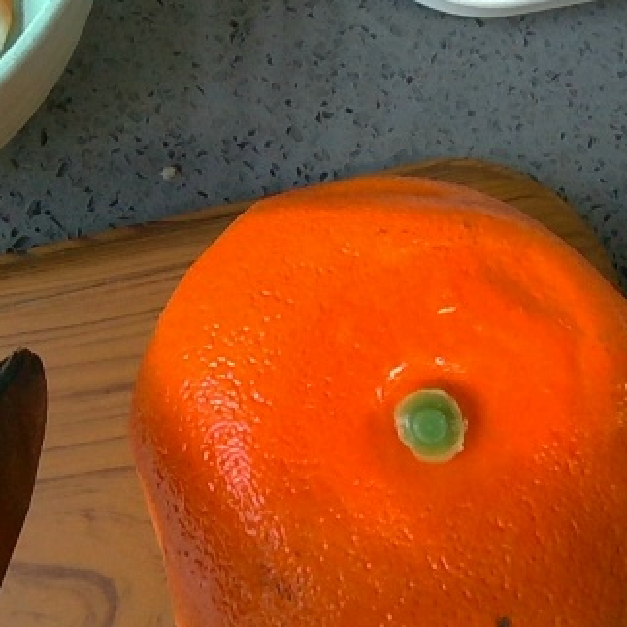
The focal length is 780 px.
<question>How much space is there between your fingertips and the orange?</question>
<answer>Distance from the claw tips to the orange is estimated at 1.7 centimetres.</answer>
